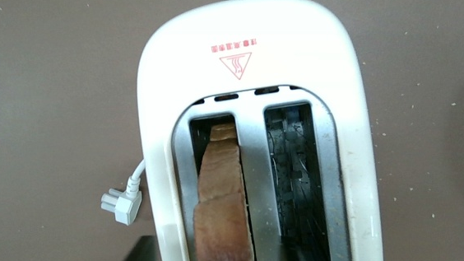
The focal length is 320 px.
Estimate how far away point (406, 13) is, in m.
0.31
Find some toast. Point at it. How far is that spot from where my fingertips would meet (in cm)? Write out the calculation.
Where the fingertips would meet: pixel (217, 250), depth ≈ 16.4 cm
Toast: pixel (225, 241), depth ≈ 11.3 cm
Ahead = object depth − fingertip depth = 11.3 − 16.4 = -5.1 cm
Right of the fingertips ≈ 0.6 cm
Down from the fingertips ≈ -2.2 cm
Distance = √(ahead² + right² + down²) = √((-5.1)² + 0.6² + (-2.2)²) = 5.6 cm
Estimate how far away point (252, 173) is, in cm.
17.9
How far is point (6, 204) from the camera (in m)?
0.36
